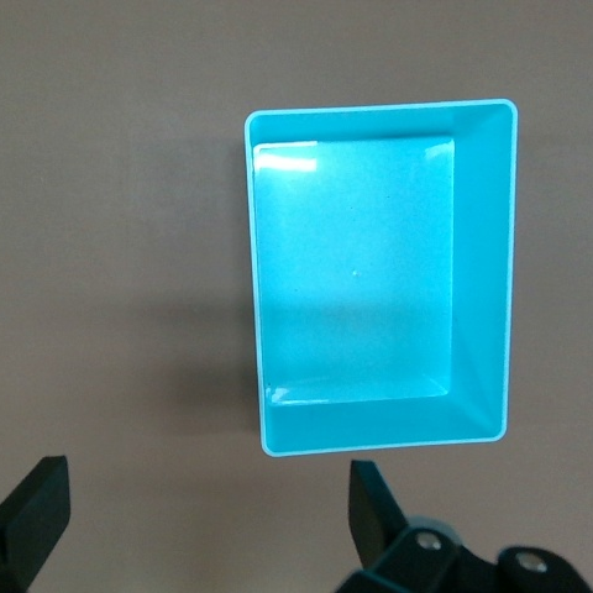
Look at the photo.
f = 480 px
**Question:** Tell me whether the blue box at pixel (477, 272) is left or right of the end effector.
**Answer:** Right.

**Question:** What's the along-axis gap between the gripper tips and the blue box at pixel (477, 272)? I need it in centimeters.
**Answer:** 33.5 cm.

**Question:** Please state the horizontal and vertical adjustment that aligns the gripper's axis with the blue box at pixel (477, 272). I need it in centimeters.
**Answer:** 25.5 cm right, then 4.8 cm up.

